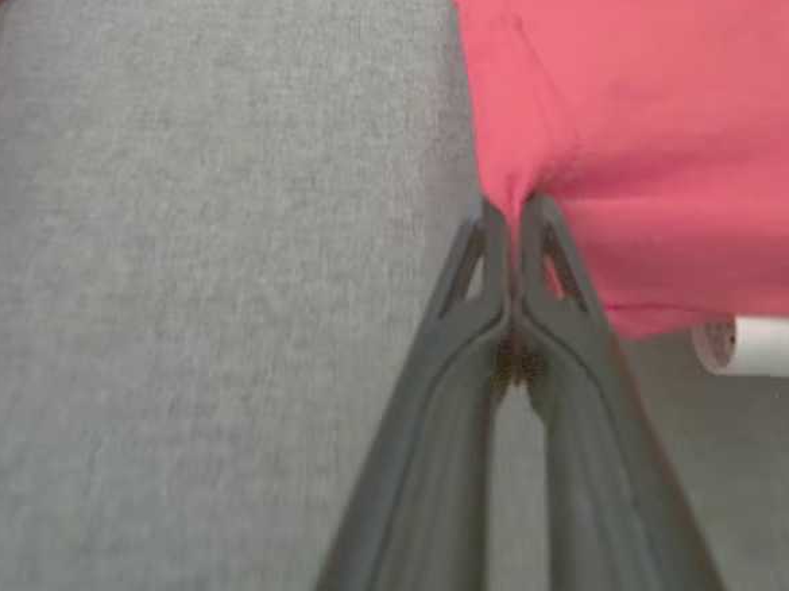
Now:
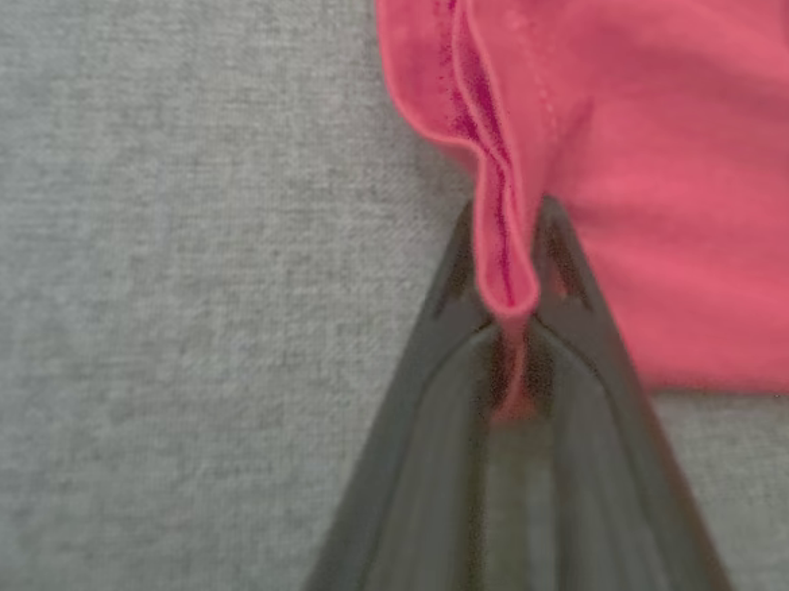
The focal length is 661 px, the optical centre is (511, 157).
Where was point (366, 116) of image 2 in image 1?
[434, 185]
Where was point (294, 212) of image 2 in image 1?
[394, 238]
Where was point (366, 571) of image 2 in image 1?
on the gripper
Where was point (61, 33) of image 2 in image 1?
[253, 136]
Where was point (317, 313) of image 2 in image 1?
[409, 294]
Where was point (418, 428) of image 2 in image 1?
on the gripper
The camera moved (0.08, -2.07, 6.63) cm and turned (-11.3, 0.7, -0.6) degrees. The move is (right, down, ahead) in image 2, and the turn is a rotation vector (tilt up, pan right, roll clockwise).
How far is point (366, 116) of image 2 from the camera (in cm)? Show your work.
Same point in image 1: (434, 185)
Lens distortion: small
With the camera's turn undone = (434, 185) rotated by (11.3, -0.7, 0.6) degrees = (425, 53)
Parallax in y = 53 - 116 = -63 px
Pixels from centre = 53 - 157 = -104 px
Depth = (focal length × move down - pixels from centre × move ahead) / parallax = (661 × (-2.07) - (-104) × 6.63) / (-63) = (-1368.27 - (-689.52)) / (-63) = -678.75 / (-63) = 10.8 cm
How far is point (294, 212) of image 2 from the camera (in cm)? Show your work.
Same point in image 1: (394, 238)
Lens distortion: small
With the camera's turn undone = (394, 238) rotated by (11.3, -0.7, 0.6) degrees = (386, 106)
Parallax in y = 106 - 212 = -106 px
Pixels from centre = 106 - 157 = -51 px
Depth = (focal length × move down - pixels from centre × move ahead) / parallax = (661 × (-2.07) - (-51) × 6.63) / (-106) = (-1368.27 - (-338.13)) / (-106) = -1030.14 / (-106) = 9.7 cm
